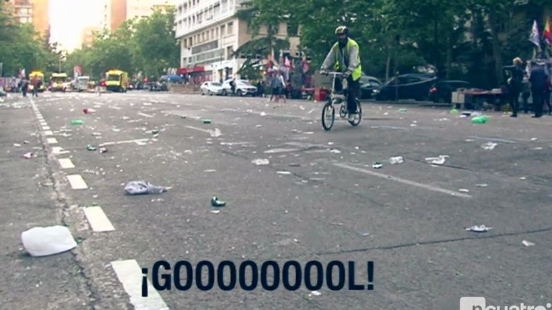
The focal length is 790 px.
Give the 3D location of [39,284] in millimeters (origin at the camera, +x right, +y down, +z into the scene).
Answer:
(-1438, 786, 4752)

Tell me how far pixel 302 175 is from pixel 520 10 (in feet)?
127

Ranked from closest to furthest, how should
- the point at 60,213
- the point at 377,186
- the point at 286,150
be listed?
1. the point at 60,213
2. the point at 377,186
3. the point at 286,150

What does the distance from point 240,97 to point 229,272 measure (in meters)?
52.0

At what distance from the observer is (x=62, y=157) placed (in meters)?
12.0

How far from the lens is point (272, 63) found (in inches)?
2209

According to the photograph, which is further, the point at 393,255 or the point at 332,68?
the point at 332,68

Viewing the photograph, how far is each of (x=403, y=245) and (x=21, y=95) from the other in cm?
6645

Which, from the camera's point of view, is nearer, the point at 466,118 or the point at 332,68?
the point at 332,68

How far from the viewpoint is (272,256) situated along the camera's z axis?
209 inches

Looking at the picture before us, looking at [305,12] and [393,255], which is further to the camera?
[305,12]

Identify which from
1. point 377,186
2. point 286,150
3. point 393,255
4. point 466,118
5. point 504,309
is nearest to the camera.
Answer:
point 504,309

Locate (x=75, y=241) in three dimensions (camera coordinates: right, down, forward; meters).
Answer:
(-1.50, 0.65, 5.85)

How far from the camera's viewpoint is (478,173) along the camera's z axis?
9.51 m

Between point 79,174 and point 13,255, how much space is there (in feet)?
14.4

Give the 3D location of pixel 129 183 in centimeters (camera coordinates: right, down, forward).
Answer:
(-158, 31, 848)

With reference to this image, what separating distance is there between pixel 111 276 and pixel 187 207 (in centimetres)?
244

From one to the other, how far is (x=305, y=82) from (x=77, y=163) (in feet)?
150

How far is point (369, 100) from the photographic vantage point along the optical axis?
150 ft

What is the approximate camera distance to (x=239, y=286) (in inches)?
185

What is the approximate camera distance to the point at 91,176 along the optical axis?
9.63 meters

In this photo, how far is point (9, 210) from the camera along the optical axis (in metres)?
7.41

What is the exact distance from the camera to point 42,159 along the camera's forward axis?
1187 centimetres
